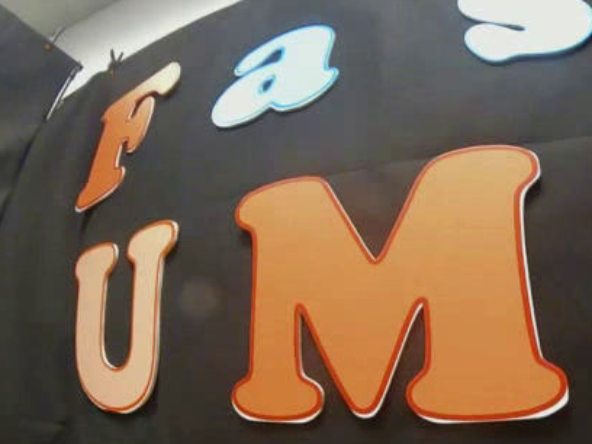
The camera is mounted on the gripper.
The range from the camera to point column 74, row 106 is 1174 mm.
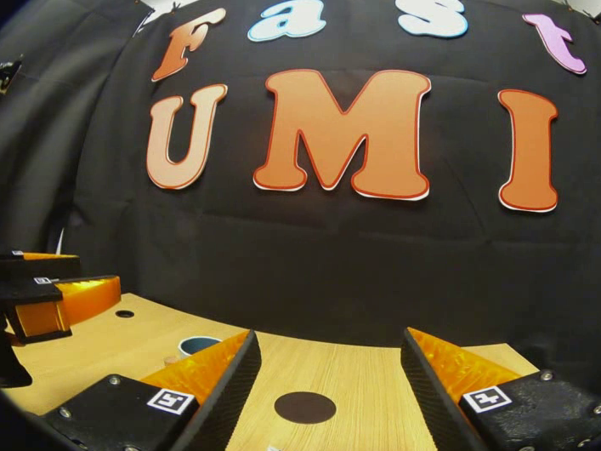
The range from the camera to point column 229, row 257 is 615 mm.
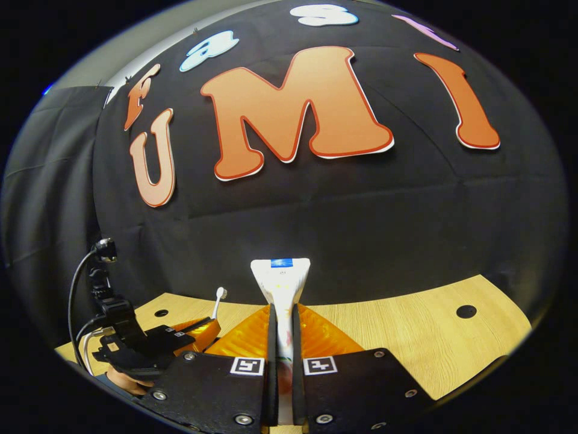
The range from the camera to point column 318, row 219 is 352 mm.
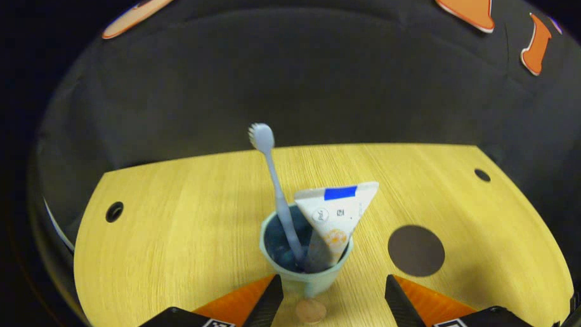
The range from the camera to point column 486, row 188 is 324 mm.
